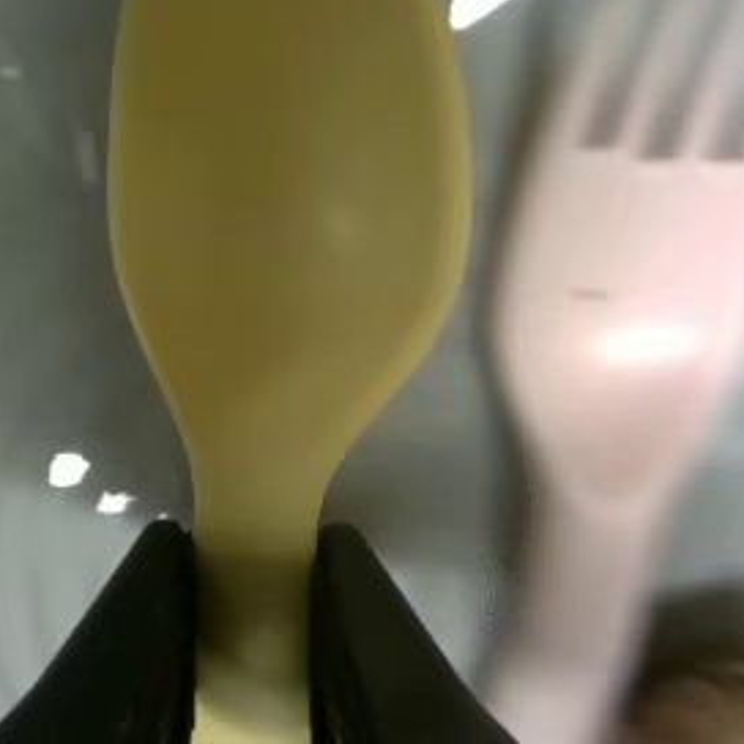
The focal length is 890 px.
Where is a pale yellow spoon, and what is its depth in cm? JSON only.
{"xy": [291, 132], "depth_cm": 8.3}
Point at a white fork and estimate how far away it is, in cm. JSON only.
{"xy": [649, 214], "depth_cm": 9.5}
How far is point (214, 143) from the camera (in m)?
0.09
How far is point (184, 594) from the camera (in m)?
0.08
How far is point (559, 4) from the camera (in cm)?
9.0
